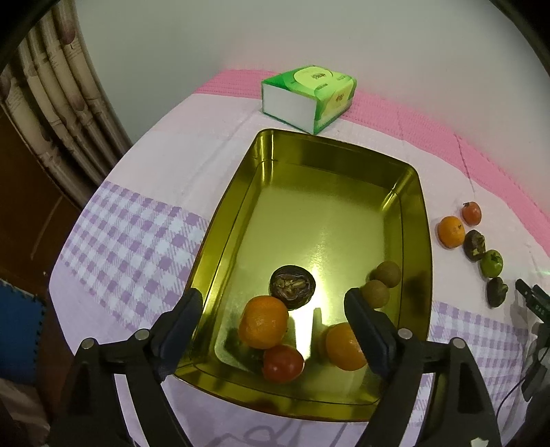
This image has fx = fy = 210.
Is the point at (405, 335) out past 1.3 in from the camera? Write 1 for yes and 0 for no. 1
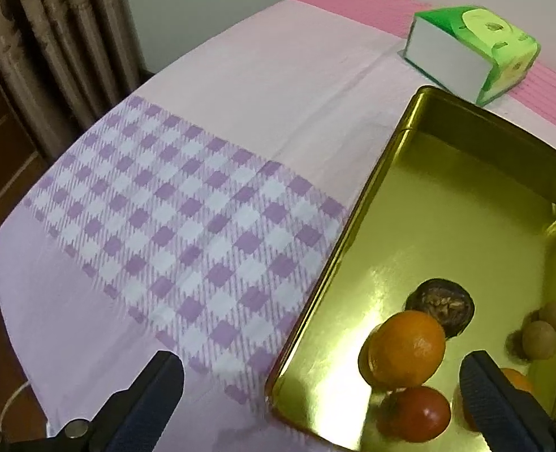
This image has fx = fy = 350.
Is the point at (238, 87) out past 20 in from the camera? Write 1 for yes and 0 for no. 0
